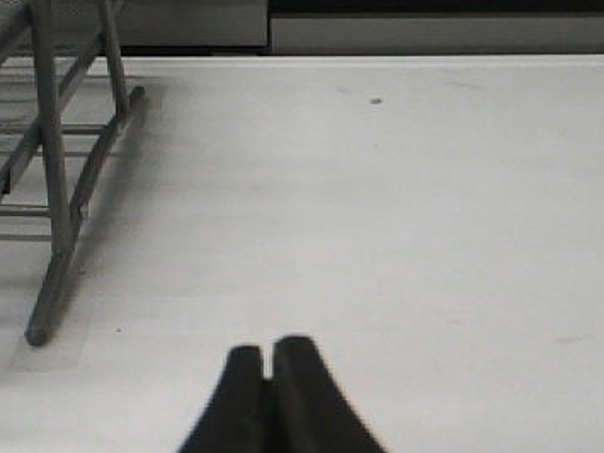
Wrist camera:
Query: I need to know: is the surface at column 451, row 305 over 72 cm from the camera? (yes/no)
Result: No.
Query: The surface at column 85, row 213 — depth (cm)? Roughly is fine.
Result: Looks like 47 cm.
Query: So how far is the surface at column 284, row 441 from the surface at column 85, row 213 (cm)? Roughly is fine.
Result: Roughly 40 cm in a straight line.
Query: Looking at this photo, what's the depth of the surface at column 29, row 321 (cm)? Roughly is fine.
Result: Estimated at 39 cm.
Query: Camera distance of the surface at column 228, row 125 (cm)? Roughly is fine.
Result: Depth: 58 cm.
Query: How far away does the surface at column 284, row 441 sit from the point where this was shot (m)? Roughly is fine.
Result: It's roughly 0.09 m from the lens.
